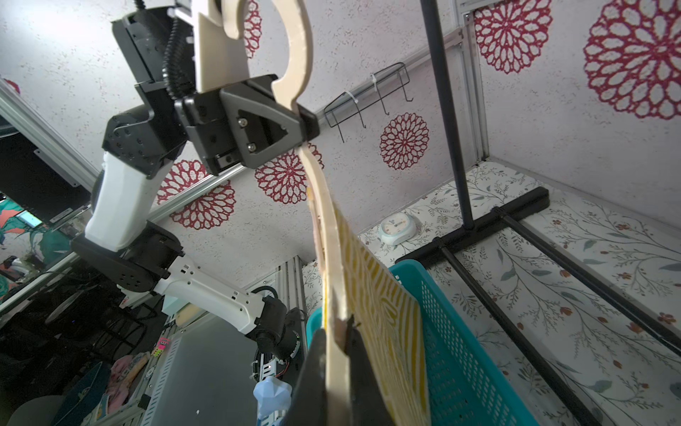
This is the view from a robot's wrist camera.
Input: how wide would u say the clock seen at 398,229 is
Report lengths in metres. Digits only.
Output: 0.111
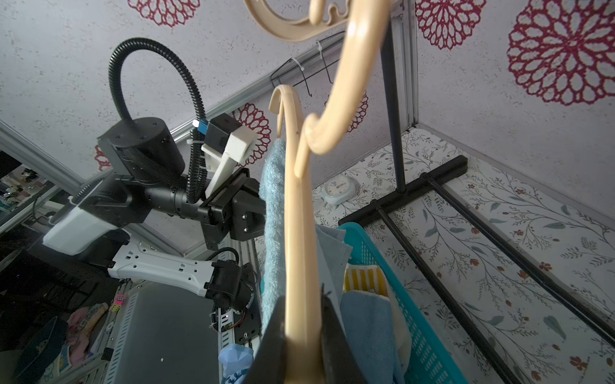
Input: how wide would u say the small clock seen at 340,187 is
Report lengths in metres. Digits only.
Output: 0.117
